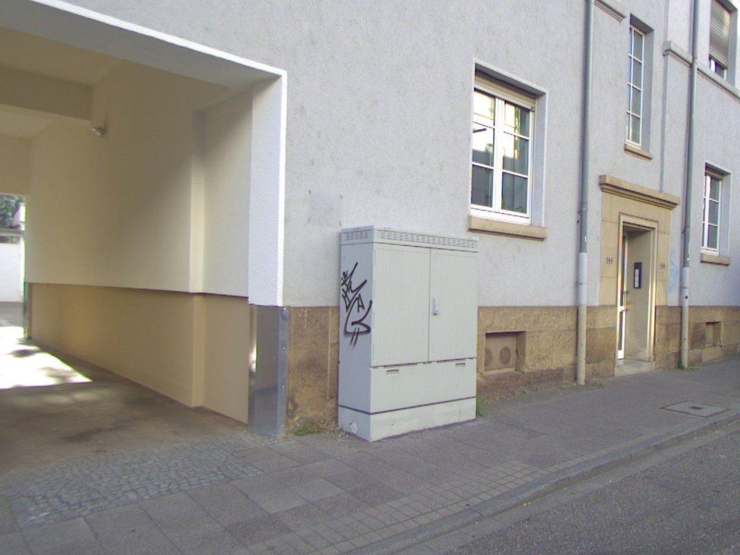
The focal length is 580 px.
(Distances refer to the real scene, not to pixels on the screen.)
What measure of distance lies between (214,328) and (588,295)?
200 inches

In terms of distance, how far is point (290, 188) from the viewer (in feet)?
17.2

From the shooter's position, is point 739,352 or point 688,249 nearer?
point 688,249

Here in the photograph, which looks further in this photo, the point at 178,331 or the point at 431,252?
the point at 178,331

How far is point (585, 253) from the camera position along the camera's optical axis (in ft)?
26.4

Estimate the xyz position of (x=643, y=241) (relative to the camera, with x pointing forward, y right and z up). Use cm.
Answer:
(975, 475, 60)

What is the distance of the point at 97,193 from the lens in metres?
9.21

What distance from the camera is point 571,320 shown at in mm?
7960

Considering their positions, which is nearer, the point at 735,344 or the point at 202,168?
the point at 202,168

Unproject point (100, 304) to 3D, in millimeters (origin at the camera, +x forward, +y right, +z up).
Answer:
(9332, -4107, -414)

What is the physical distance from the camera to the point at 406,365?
533 cm

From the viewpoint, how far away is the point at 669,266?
9.88m

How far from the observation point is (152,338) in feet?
24.6

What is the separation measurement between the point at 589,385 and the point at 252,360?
4773 mm

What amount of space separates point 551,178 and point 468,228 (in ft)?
5.94

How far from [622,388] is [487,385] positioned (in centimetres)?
221

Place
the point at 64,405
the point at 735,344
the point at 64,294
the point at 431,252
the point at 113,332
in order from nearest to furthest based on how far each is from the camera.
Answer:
the point at 431,252 → the point at 64,405 → the point at 113,332 → the point at 64,294 → the point at 735,344

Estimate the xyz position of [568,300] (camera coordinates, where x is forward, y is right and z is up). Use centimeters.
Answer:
(796, 280, -31)

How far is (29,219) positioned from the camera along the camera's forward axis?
1322cm

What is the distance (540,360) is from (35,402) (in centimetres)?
585

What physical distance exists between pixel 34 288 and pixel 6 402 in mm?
7587

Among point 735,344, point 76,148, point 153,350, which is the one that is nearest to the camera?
point 153,350

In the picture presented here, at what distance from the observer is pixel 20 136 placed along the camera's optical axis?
517 inches
